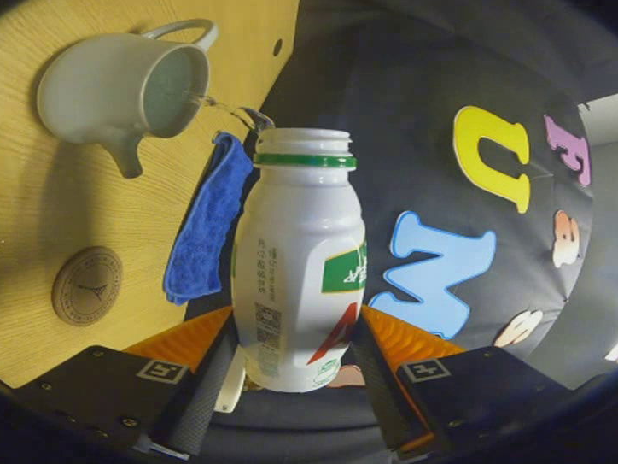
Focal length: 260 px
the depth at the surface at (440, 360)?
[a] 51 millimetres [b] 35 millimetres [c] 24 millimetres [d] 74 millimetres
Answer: [d]
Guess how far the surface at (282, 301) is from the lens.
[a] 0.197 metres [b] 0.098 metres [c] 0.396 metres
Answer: [b]
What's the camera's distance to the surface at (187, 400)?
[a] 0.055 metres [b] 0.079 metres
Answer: [a]
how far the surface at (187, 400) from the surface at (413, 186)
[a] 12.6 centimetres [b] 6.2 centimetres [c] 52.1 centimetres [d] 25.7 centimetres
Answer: [c]
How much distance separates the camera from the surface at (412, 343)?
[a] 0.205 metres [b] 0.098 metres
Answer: [b]
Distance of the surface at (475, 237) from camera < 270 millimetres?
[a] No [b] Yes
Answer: [a]
